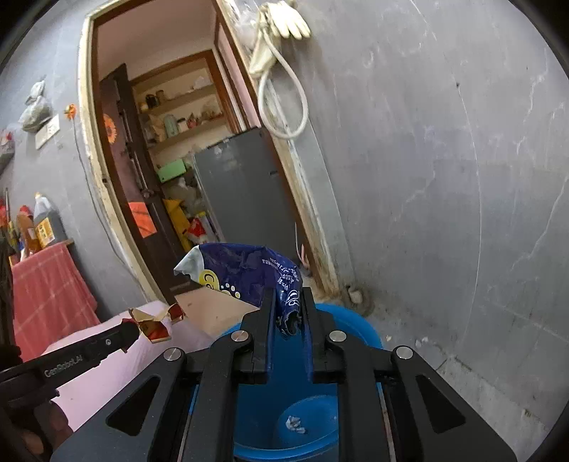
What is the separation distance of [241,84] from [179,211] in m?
1.11

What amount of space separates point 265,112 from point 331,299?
32.32 inches

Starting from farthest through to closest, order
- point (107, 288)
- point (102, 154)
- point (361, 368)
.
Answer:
point (107, 288)
point (102, 154)
point (361, 368)

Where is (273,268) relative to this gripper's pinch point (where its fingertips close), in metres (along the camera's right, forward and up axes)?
(-0.007, 0.006, 0.017)

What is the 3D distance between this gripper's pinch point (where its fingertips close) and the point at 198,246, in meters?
0.08

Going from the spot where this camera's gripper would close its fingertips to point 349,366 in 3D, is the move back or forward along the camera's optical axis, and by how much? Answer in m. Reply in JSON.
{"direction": "back", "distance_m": 0.067}

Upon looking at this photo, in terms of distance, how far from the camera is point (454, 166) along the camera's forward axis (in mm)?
311

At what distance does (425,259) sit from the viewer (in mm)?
491

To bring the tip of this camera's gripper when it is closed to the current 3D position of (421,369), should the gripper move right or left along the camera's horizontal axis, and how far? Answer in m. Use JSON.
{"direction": "right", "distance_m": 0.046}

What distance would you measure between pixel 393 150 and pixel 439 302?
43.1cm

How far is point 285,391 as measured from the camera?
38.8 cm

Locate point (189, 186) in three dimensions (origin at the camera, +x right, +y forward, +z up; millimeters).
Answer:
(-733, 1587, 402)

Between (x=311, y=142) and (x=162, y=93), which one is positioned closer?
(x=311, y=142)

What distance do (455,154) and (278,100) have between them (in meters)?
0.64

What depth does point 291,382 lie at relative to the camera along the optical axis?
391 millimetres

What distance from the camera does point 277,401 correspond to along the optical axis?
1.238 feet

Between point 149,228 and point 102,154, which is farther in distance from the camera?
point 149,228

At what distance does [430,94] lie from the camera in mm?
277

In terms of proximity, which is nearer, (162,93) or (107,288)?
(107,288)

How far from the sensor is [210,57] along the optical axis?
4.947 ft

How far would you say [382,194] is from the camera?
57.2cm

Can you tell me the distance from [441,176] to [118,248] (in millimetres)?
1005

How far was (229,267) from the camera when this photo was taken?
6.10 inches

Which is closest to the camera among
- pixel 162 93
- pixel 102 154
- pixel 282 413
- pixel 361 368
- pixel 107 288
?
pixel 361 368

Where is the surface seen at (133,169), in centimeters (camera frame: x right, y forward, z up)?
(-107.6, 126.1, 49.0)

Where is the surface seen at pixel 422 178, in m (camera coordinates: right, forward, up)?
(0.316, 0.407, 0.132)

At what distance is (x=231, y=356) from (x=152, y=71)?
2410 mm
